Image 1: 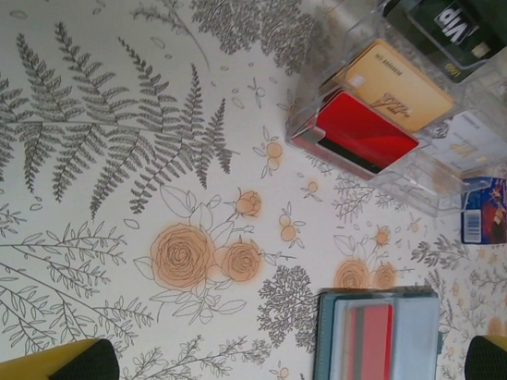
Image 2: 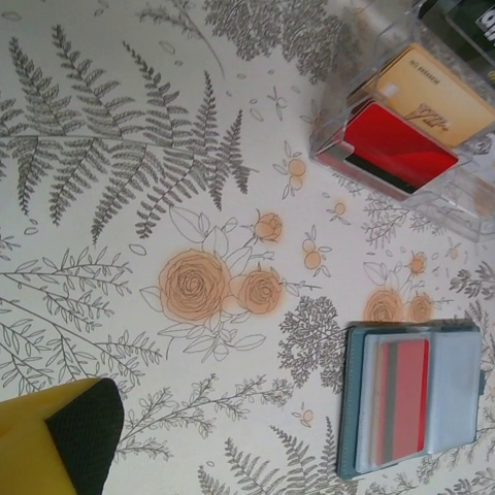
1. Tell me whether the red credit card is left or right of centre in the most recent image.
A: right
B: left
A
